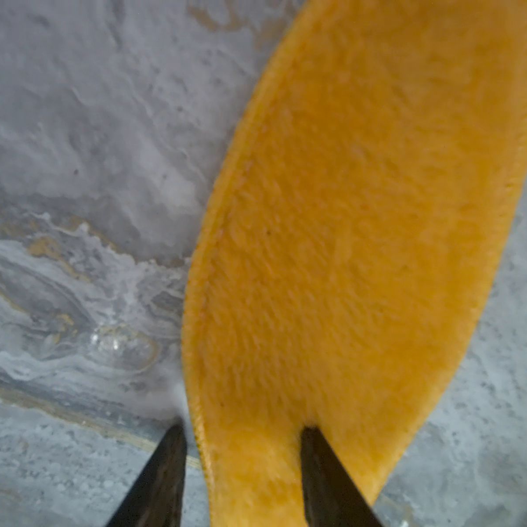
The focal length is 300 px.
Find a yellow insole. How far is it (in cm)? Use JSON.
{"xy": [366, 193], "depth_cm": 7.2}
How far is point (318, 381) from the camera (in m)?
0.086
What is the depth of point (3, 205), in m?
0.069
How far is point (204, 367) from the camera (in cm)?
8.3
